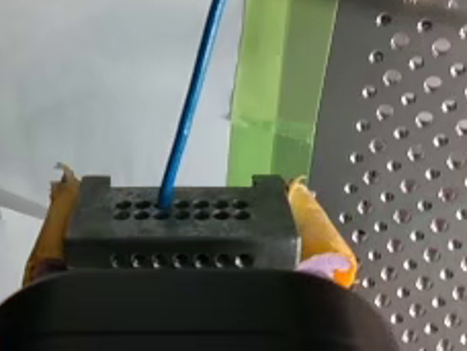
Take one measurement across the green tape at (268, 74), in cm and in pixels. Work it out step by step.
True size ≈ 4.8 cm
Endpoints: (239, 70), (322, 82)
Size in pixels = √((322 - 239)² + (82 - 70)²) = 84 px
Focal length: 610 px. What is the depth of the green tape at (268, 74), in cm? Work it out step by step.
Distance = focal length × true size / size in pixels = 610 × 4.8 / 84 = 34.9 cm
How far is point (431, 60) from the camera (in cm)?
31.7
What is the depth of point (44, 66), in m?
0.417
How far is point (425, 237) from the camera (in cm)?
35.1
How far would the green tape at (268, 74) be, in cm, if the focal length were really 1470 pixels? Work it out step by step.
Distance = focal length × true size / size in pixels = 1470 × 4.8 / 84 = 84.0 cm
